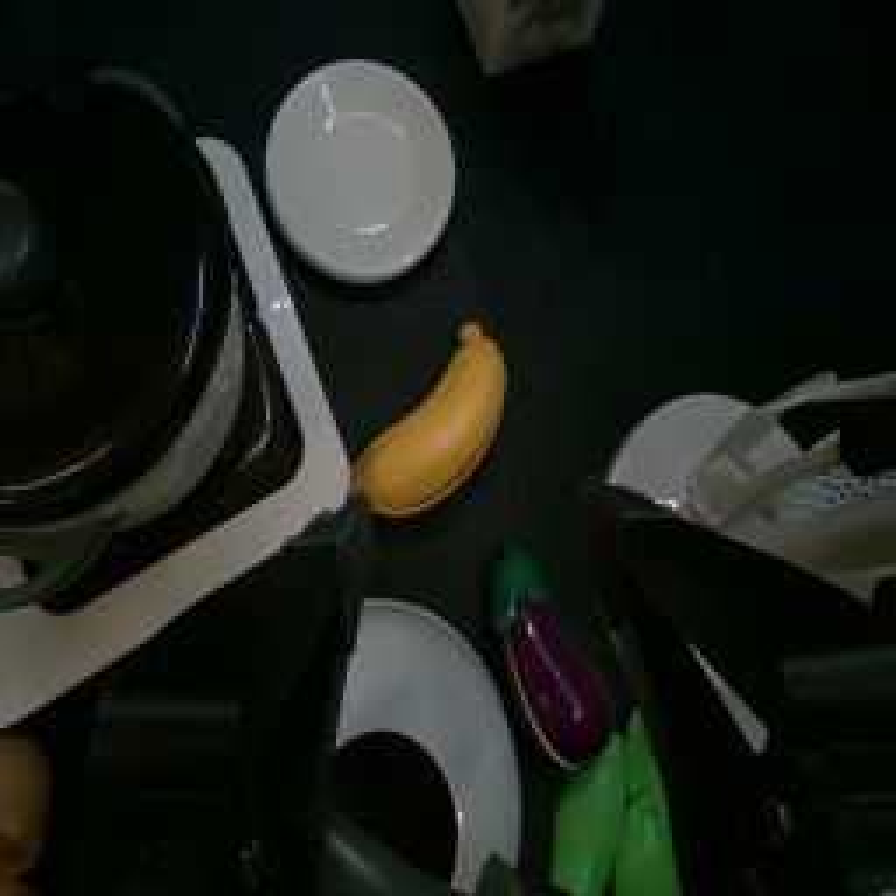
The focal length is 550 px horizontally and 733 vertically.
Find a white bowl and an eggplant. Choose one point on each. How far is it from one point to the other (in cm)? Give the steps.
White bowl: at (365, 166), depth ~ 30.1 cm
Eggplant: at (561, 670), depth ~ 23.4 cm
Difference across the image ~ 20.9 cm
Depth difference = 30.1 - 23.4 = 6.7 cm
Straight-line distance = sqrt(difference across the image**2 + depth difference**2) = sqrt(20.9**2 + 6.7**2) = 21.9 cm
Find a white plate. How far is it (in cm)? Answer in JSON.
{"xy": [418, 705], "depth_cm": 24.5}
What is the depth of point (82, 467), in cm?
15.3
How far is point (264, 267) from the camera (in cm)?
26.1
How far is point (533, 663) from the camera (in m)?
0.24
